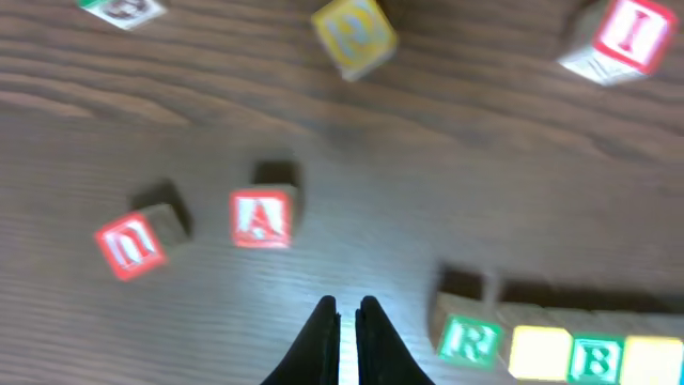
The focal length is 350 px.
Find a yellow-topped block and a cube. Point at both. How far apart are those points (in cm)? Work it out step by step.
Yellow-topped block: pixel (542, 343), depth: about 19.0 cm
Cube: pixel (625, 28), depth: about 16.8 cm
Difference across the image: about 16.6 cm
Depth difference = 19.0 - 16.8 = 2.2 cm
Total distance = sqrt(difference across the image^2 + depth difference^2) = sqrt(16.6^2 + 2.2^2) = 16.7 cm
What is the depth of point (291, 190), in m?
0.199
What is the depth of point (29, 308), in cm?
22.9
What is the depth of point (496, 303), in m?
0.219
